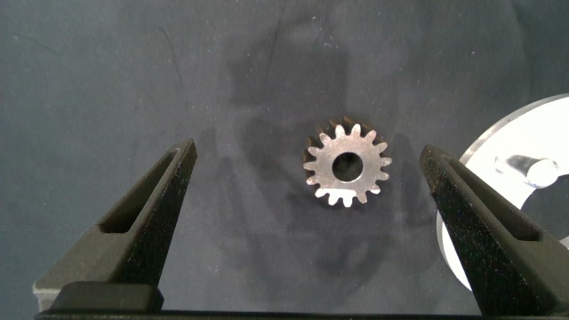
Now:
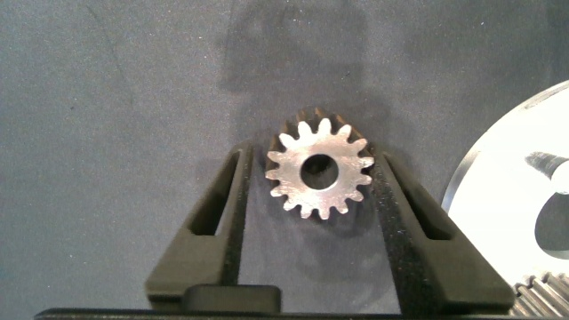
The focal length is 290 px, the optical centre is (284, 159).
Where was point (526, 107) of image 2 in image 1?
[509, 120]
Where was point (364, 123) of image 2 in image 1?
[378, 129]
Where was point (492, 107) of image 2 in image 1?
[481, 119]
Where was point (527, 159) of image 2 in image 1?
[508, 161]
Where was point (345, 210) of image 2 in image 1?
[365, 200]
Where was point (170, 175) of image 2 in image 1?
[212, 168]
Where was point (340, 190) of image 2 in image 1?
[363, 183]
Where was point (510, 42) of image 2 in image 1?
[495, 68]
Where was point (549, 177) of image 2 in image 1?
[525, 174]
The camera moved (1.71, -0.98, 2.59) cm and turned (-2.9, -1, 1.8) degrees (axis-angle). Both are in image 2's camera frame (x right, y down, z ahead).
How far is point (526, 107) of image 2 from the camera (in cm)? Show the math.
In image 1: (509, 120)
Lens distortion: small
With the camera's turn undone = (509, 120) rotated by (2.9, 1, -1.8) degrees = (518, 97)
Disparity in y = 97 − 107 = -10 px
Pixels from centre = 97 − 159 = -62 px
Depth = (focal length × move down − pixels from centre × move ahead) ÷ disparity = (290 × (-0.98) − (-62) × 2.59) ÷ (-10) = (-284.2 − (-160.58)) ÷ (-10) = -123.62 ÷ (-10) = 12.4 cm
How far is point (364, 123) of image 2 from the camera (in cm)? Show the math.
In image 1: (378, 129)
Lens distortion: small
With the camera's turn undone = (378, 129) rotated by (2.9, 1, -1.8) degrees = (383, 111)
Disparity in x = 383 − 364 = 19 px
Pixels from centre = 383 − 284 = 99 px
Depth = (focal length × move right − pixels from centre × move ahead) ÷ disparity = (290 × 1.71 − 99 × 2.59) ÷ 19 = (495.9 − 256.41) ÷ 19 = 239.49 ÷ 19 = 12.6 cm
